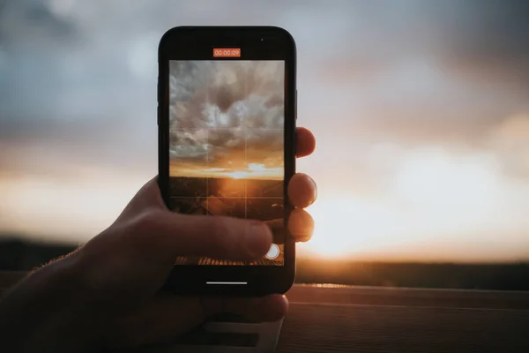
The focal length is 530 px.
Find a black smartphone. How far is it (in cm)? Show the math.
Position in the image: (229, 146)
Endpoints: (221, 26), (237, 294)
Size in pixels = sqrt((237 - 221)^2 + (294 - 26)^2) = 268 px
Actual size: about 14.9 cm
Depth = focal length * actual size / size in pixels = 530 * 14.9 / 268 = 29.5 cm
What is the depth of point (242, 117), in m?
0.294
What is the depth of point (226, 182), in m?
0.294
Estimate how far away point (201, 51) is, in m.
0.303
